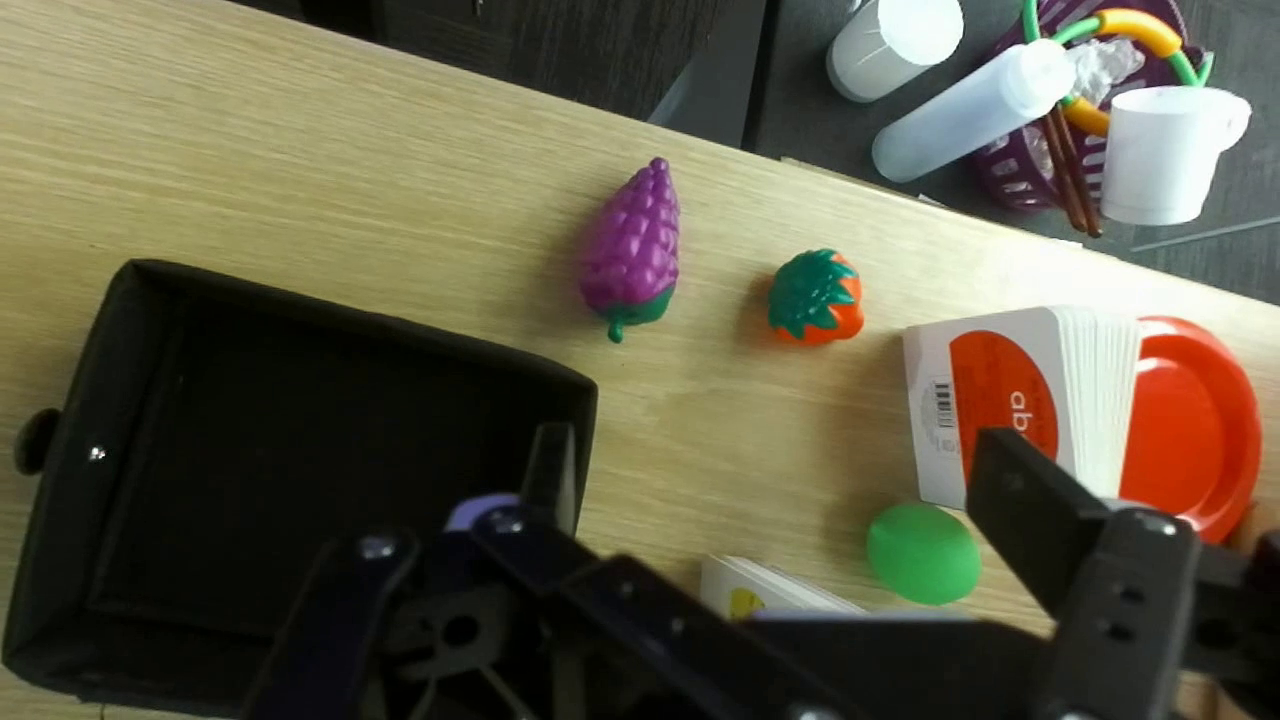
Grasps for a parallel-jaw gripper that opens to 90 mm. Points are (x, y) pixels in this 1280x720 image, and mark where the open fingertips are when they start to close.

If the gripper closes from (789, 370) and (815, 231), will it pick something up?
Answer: Yes

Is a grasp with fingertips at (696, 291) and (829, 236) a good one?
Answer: No

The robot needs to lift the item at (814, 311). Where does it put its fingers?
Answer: [[786, 235], [815, 365]]

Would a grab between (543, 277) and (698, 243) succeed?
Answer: Yes

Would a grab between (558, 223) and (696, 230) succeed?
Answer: Yes

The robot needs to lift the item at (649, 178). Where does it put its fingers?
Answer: [[557, 235], [688, 259]]

